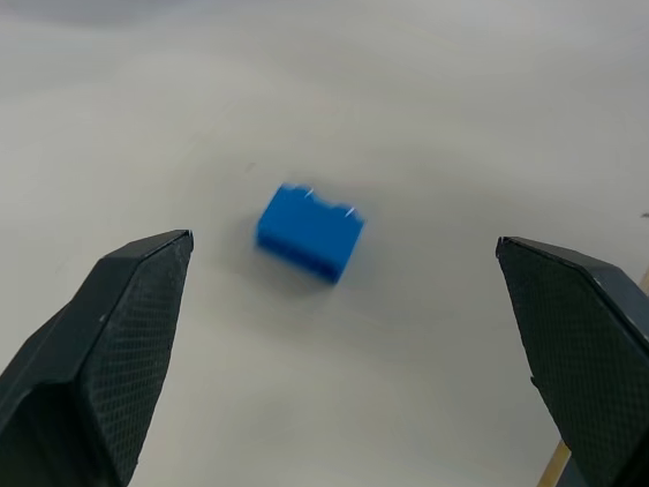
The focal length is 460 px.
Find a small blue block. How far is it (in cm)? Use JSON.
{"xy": [311, 232], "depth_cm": 15.3}
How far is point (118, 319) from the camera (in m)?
0.07
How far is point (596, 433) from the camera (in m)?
0.07
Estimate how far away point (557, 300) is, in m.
0.08
